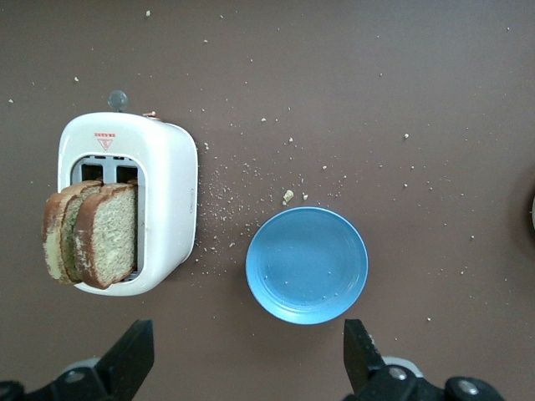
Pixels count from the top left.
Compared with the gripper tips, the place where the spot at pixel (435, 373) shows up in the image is lower.
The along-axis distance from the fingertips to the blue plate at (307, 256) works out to 372 mm.
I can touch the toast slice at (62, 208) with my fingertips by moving 192 mm to the left, 45 mm up and 152 mm forward.
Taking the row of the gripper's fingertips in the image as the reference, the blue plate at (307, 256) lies above it.
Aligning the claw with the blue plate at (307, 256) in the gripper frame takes 71 mm to the right and 58 mm down.
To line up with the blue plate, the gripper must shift right.
